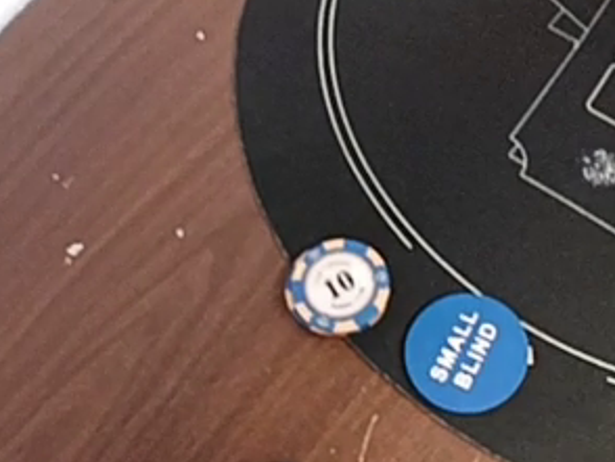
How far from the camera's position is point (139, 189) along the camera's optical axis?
339 mm

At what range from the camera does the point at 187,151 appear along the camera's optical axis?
1.129ft

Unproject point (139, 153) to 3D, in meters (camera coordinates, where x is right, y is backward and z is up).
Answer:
(-0.085, -0.349, 0.040)

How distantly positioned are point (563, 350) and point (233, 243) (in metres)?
0.150

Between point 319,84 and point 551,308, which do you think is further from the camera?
point 319,84

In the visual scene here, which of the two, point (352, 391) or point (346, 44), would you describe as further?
point (346, 44)

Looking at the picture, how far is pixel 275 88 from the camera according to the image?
13.72 inches

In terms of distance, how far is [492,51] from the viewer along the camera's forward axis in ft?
1.099

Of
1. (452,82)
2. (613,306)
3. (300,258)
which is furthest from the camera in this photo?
(452,82)

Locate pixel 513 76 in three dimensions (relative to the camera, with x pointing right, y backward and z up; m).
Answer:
(0.100, -0.326, 0.075)

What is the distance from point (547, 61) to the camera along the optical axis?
0.326 metres

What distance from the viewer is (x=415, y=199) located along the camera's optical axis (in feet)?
1.005

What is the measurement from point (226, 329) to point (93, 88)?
6.66 inches

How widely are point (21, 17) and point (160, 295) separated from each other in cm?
23.8

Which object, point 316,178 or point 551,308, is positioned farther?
point 316,178

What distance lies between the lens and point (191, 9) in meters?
0.391

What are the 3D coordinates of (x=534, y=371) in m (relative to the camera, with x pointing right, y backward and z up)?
(0.089, -0.263, -0.054)

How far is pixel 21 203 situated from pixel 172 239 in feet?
0.309

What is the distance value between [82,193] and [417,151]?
16.7 centimetres

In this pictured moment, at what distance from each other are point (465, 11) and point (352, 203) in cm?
12.6

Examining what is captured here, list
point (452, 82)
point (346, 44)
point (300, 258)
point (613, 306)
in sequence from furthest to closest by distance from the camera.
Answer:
point (346, 44) > point (452, 82) > point (300, 258) > point (613, 306)

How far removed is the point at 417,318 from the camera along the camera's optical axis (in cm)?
27.7

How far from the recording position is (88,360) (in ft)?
0.993
